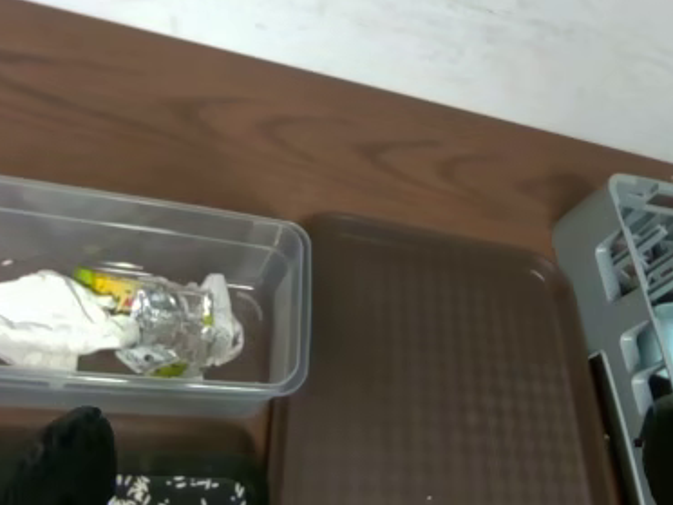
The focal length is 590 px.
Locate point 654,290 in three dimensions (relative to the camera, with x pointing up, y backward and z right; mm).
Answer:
(-42, -625, 349)

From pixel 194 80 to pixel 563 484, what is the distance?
0.53m

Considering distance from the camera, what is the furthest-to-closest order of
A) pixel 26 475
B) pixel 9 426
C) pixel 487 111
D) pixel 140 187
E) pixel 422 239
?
pixel 487 111, pixel 422 239, pixel 140 187, pixel 9 426, pixel 26 475

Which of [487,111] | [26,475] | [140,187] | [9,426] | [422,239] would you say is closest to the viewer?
[26,475]

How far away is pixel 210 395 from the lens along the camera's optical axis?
38.9 cm

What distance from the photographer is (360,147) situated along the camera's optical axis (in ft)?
2.10

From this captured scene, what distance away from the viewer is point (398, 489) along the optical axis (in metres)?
0.47

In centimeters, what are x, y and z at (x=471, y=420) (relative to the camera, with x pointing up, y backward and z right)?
(-14.6, -51.1, 11.8)

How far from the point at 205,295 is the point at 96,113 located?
0.811ft

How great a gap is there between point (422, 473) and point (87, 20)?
21.83 inches

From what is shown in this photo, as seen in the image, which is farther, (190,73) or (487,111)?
(487,111)

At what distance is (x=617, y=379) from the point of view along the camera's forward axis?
52.9 centimetres

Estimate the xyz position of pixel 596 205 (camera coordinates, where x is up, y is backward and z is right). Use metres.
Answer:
(0.049, -0.588, 0.268)

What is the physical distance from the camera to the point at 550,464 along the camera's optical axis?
510 mm

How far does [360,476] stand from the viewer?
462 mm

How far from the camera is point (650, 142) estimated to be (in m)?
0.75

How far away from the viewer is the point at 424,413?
1.652 ft

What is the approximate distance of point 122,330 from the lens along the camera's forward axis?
0.44m

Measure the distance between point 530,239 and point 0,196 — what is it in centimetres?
50.0

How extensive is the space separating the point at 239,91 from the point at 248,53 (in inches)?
2.26

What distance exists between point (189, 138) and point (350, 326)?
0.24 m

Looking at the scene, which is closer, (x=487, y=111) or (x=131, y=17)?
(x=131, y=17)
